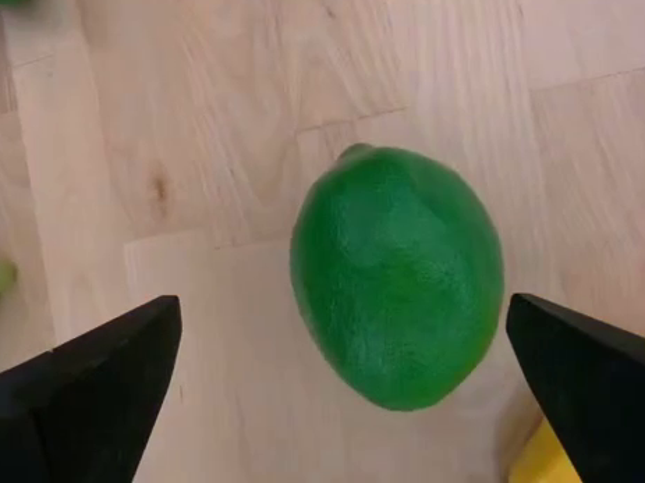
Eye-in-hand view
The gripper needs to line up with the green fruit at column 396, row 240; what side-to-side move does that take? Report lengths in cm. 1.6 cm to the right
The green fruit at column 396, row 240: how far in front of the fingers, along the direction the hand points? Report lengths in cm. 2.1 cm
